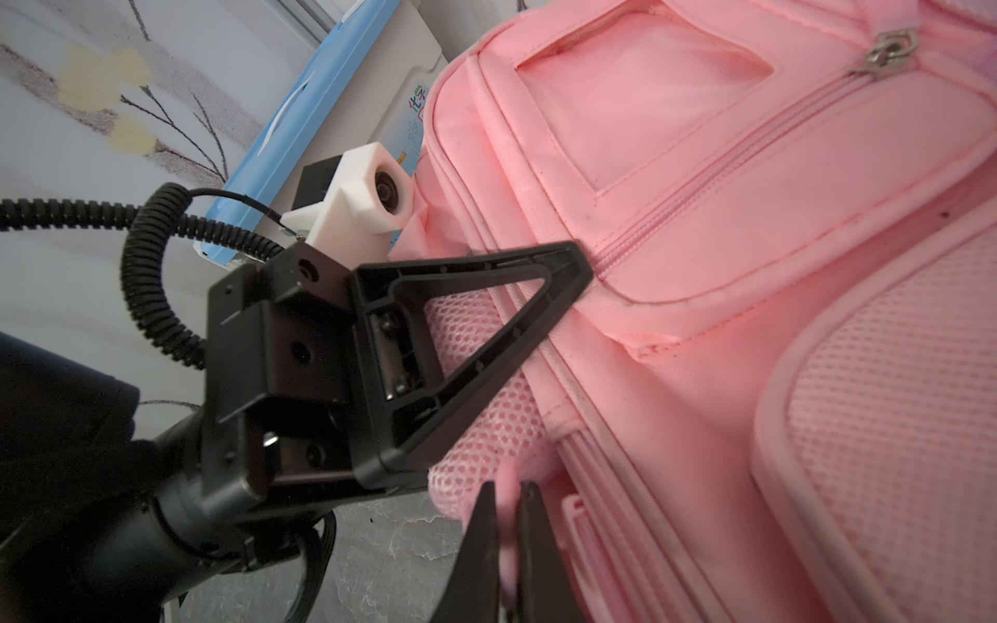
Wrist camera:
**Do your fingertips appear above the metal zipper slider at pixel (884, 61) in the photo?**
No.

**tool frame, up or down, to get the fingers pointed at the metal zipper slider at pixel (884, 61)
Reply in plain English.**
In the tool frame, pointing straight at the metal zipper slider at pixel (884, 61) requires the gripper to move up.

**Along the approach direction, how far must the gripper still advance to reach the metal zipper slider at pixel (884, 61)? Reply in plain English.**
The gripper's remaining advance to be level with the metal zipper slider at pixel (884, 61) is 6.7cm.

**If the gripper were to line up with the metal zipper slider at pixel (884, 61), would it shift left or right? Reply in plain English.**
Relative to my fingers, the metal zipper slider at pixel (884, 61) is on my right.

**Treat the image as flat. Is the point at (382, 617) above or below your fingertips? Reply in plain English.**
In the image, the point at (382, 617) is below the fingertips.

